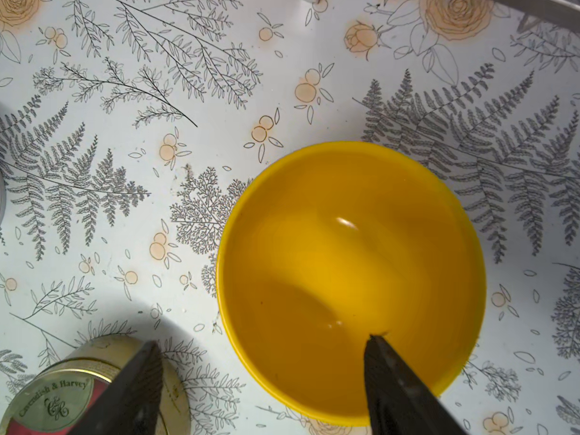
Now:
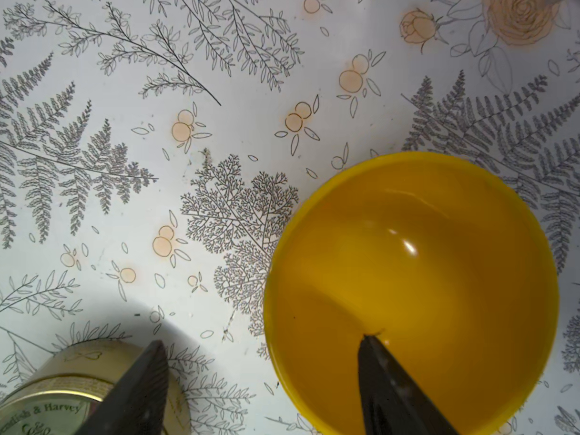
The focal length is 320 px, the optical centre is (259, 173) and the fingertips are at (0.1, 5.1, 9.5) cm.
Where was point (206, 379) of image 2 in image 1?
[201, 370]
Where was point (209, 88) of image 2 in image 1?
[187, 114]
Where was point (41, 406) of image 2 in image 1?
[57, 382]
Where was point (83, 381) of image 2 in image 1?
[92, 363]
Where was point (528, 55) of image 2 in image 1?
[470, 46]
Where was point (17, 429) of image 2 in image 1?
[41, 402]
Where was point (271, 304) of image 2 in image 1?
[231, 295]
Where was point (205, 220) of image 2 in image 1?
[191, 225]
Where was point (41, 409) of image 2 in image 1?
[58, 385]
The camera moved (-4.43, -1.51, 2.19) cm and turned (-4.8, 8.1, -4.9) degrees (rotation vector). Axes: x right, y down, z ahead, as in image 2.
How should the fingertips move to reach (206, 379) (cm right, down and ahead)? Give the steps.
Match in image 1: (201, 370)
Lens distortion: small
Without the rotation = (201, 370) rotated by (4.8, -8.1, 4.9) degrees = (141, 334)
Disparity in x = 141 - 206 = -65 px
Pixels from centre = 141 - 259 = -118 px
Depth = (focal length * move right - pixels from centre * move ahead) / disparity = (320 * (-4.43) - (-118) * 2.19) / (-65) = (-1417.6 - (-258.42)) / (-65) = -1159.18 / (-65) = 17.8 cm
Right of the camera ≈ -3.0 cm
Down from the camera ≈ 10.7 cm
From the fingertips = (right, down, depth) - fingertips = (-3.0, 10.7, 17.8) - (0.1, 5.1, 9.5) = (-3.1, 5.6, 8.3) cm
If I closed now, would that point be between the fingertips? no
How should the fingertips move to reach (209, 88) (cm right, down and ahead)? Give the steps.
Match in image 1: (187, 114)
Lens distortion: small
Without the rotation = (187, 114) rotated by (4.8, -8.1, 4.9) degrees = (143, 74)
Disparity in x = 143 - 209 = -66 px
Pixels from centre = 143 - 259 = -116 px
Depth = (focal length * move right - pixels from centre * move ahead) / disparity = (320 * (-4.43) - (-116) * 2.19) / (-66) = (-1417.6 - (-254.04)) / (-66) = -1163.56 / (-66) = 17.6 cm
Right of the camera ≈ -2.8 cm
Down from the camera ≈ -4.4 cm
From the fingertips = (right, down, depth) - fingertips = (-2.8, -4.4, 17.6) - (0.1, 5.1, 9.5) = (-2.9, -9.5, 8.1) cm
If I closed now, would that point be between the fingertips? no
